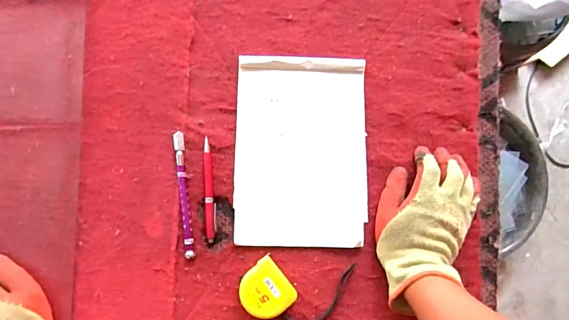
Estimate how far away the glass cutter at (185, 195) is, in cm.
50.5
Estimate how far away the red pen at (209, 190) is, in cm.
50.9
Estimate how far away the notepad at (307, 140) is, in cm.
52.1
